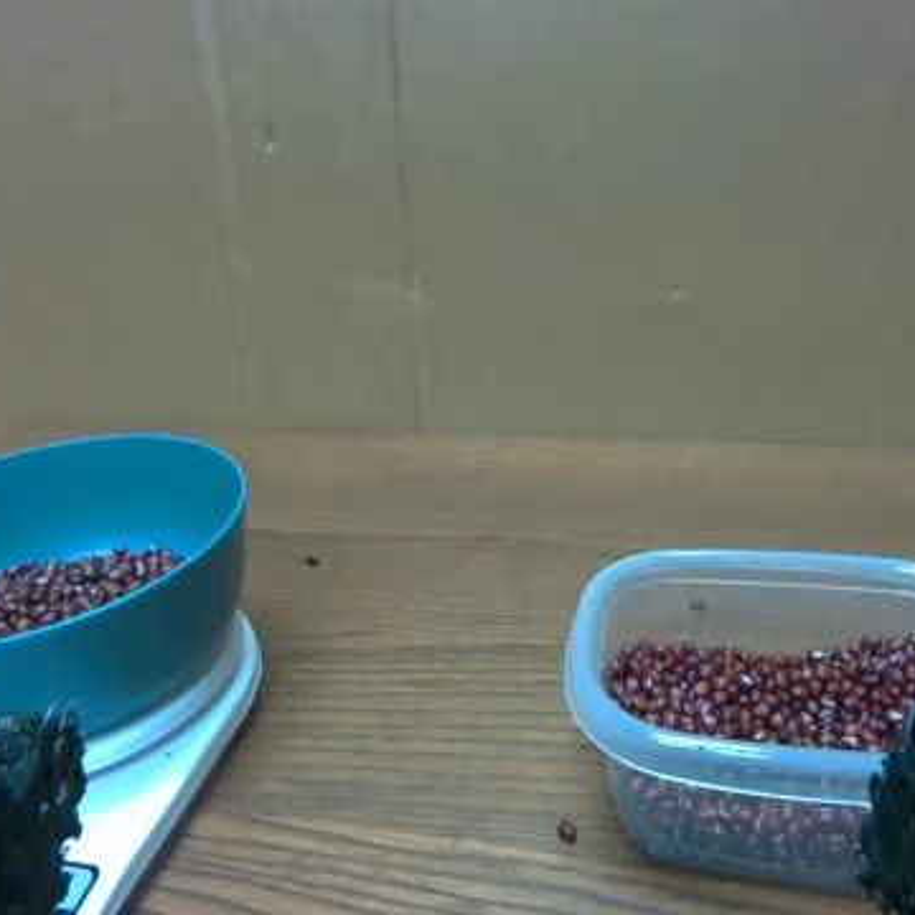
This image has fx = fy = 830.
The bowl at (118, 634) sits 0.227m from the gripper's fingertips.
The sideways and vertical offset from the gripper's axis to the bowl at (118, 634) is 0.128m to the left and 0.102m down.
